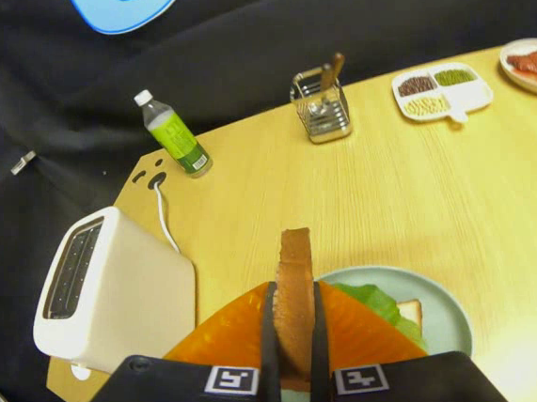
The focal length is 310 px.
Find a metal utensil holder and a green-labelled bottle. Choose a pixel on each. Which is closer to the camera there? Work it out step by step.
Metal utensil holder: pixel (323, 106), depth ~ 46.4 cm
Green-labelled bottle: pixel (174, 134), depth ~ 54.0 cm
Depths: 46.4 < 54.0
Closer: metal utensil holder
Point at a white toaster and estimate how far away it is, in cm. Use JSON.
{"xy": [111, 294], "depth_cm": 21.2}
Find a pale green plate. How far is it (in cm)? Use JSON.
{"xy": [445, 308], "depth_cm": 22.6}
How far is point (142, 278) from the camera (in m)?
0.263
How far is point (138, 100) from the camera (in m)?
0.494
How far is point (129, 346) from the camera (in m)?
0.191
